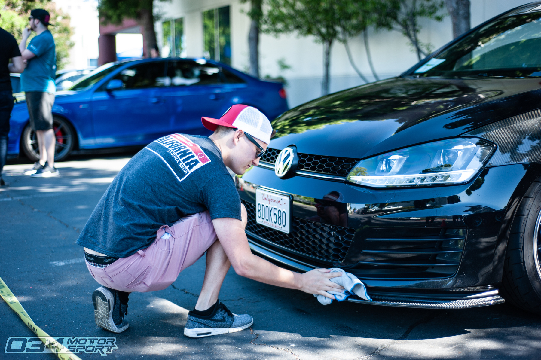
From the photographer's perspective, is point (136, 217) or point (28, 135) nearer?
point (136, 217)

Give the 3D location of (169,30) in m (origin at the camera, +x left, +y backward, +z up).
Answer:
(3.85, -19.03, 5.73)

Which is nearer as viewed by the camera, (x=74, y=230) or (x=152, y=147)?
(x=152, y=147)

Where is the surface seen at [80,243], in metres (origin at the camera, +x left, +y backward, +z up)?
(0.83, -2.18, -0.28)

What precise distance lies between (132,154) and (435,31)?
5640mm

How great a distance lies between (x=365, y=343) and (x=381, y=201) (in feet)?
2.16

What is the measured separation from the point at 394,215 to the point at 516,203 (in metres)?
0.53

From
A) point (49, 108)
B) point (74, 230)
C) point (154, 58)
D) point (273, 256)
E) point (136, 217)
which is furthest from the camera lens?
point (154, 58)

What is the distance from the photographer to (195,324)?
234 cm

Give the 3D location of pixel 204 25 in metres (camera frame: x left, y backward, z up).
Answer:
(2.23, -16.77, 5.23)

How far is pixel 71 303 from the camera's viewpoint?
2684 mm

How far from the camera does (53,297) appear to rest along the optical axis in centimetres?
275

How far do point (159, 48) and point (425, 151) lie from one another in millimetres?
16514

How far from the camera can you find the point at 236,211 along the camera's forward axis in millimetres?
2049

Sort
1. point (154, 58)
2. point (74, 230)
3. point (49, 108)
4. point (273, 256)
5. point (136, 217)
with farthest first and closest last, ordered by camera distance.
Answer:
1. point (154, 58)
2. point (49, 108)
3. point (74, 230)
4. point (273, 256)
5. point (136, 217)

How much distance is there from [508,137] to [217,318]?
5.16 ft

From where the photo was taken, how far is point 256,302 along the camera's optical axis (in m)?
2.75

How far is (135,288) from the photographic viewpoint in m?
2.23

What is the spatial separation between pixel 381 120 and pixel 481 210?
70 centimetres

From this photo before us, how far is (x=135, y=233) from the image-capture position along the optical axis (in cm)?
210

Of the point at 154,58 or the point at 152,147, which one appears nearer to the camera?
the point at 152,147

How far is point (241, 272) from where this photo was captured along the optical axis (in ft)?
6.94

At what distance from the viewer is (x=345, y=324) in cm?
246
